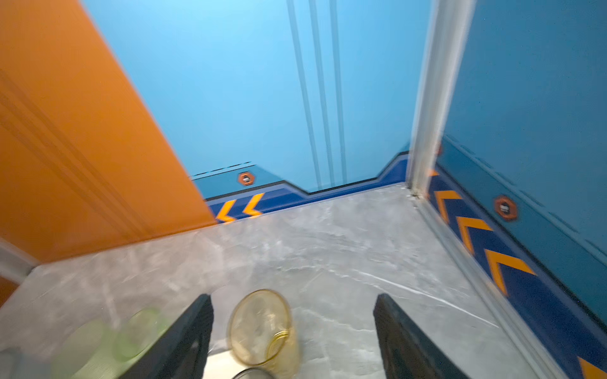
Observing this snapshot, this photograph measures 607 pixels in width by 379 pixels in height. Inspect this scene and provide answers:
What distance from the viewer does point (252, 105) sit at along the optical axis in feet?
1.49

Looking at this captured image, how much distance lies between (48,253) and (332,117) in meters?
0.93

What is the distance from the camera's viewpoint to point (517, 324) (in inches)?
14.09

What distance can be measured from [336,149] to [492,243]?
35.6 cm

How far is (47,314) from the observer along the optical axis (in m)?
0.52

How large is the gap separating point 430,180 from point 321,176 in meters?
0.29

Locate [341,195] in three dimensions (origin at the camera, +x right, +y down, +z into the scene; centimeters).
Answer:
(13.0, 3.4, 60.9)

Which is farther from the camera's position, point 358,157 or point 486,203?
point 358,157

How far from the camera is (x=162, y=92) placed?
16.57 inches

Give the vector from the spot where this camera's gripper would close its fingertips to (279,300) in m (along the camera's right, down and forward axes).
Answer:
(-0.022, 0.100, 0.197)

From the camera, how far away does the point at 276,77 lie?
42.6 centimetres

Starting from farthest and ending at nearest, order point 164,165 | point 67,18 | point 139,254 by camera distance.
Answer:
point 139,254
point 164,165
point 67,18

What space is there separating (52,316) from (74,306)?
0.160 ft

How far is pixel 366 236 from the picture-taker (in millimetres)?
494

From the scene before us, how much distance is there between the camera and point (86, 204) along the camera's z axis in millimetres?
561

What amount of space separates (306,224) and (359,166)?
0.678 ft

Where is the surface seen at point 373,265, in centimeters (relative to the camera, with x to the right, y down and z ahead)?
(16.1, 16.1, 44.2)

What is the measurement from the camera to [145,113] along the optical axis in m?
0.44

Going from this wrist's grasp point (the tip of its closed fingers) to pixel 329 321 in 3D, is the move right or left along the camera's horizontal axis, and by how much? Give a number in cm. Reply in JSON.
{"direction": "right", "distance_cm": 6.1}

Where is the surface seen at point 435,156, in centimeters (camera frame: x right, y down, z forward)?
(34.1, -6.1, 52.2)

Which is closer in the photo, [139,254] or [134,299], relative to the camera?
[134,299]

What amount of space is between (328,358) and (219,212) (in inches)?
17.15

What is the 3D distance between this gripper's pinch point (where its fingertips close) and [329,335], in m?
0.34

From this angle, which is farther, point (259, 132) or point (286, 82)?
point (259, 132)

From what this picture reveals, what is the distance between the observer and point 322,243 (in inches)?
19.86

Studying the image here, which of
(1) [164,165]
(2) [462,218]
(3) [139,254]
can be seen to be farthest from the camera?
(3) [139,254]

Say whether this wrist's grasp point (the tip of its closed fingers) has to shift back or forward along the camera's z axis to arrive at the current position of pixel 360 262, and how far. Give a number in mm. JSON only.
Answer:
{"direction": "forward", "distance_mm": 358}
